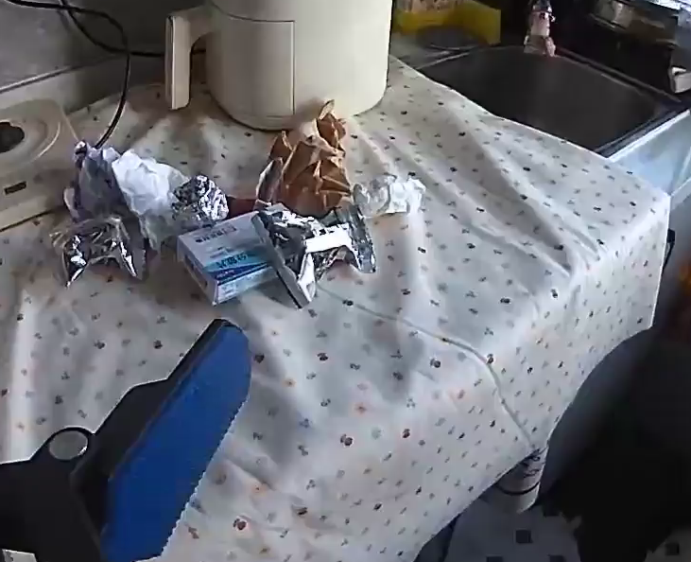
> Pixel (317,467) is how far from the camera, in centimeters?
35.3 cm
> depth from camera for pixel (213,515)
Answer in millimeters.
322 mm
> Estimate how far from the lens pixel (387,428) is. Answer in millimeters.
378 mm
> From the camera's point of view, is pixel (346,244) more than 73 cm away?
no
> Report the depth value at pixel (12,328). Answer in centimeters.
41.1 cm
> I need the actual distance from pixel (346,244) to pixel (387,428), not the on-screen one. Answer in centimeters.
15.7 cm
